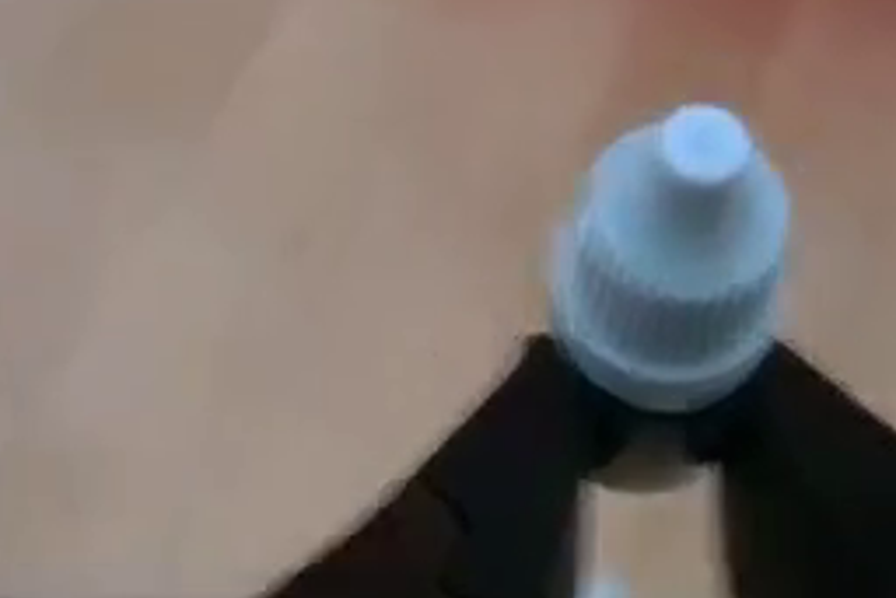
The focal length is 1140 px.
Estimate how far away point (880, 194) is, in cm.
33.8
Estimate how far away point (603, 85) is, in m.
0.337
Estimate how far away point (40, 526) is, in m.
0.242
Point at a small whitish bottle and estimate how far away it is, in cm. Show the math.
Position in the image: (677, 260)
Endpoints: (549, 285), (776, 308)
Apparent span = √((776 − 549)² + (308 − 285)²) = 228 px
Real span ≈ 1.7 cm
Distance = focal length × real span ÷ apparent span = 1140 × 1.7 ÷ 228 = 8.5 cm
